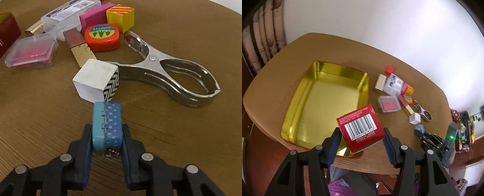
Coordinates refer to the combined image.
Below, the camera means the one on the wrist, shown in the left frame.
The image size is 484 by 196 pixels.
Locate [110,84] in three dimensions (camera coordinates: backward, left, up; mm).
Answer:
(-122, 9, 11)

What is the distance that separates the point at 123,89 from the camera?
15.2 centimetres

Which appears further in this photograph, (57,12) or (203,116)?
(57,12)

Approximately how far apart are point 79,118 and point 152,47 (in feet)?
0.336

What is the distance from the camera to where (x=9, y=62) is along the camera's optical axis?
156 mm

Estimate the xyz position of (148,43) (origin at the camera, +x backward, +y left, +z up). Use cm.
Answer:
(-19.3, -3.9, 7.4)

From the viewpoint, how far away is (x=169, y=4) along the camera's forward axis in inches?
10.70

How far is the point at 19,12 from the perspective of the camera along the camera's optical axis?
0.302 metres

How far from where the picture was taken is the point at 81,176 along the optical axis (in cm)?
6.6

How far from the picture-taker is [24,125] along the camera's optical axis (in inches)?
5.14

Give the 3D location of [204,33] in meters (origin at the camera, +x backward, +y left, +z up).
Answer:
(-0.213, -0.146, 0.107)

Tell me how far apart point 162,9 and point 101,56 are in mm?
184

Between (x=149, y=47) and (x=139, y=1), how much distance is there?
0.664 feet

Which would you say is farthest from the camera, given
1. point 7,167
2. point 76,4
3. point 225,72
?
point 76,4

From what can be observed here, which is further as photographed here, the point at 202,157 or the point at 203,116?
the point at 203,116

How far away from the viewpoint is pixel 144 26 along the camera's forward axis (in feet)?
0.709

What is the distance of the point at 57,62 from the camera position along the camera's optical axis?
17.7 cm

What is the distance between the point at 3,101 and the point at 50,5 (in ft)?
0.923

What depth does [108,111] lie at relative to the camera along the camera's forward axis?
0.339 ft

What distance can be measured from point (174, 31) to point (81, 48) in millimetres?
148

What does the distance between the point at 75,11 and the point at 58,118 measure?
15.9 centimetres

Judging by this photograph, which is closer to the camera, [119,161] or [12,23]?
[119,161]

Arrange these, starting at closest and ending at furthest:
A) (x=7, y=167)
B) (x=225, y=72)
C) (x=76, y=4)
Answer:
(x=7, y=167) → (x=225, y=72) → (x=76, y=4)
